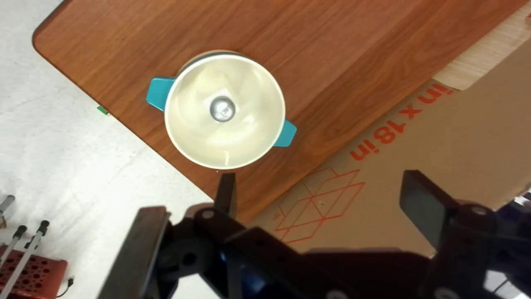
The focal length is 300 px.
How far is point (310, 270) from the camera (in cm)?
7.7
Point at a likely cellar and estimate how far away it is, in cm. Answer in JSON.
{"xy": [223, 108], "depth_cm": 28.8}
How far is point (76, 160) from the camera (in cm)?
109.4
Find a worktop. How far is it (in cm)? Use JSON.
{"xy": [373, 41], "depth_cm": 38.2}
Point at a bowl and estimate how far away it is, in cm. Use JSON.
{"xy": [194, 141], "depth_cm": 36.2}
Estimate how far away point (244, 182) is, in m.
0.433
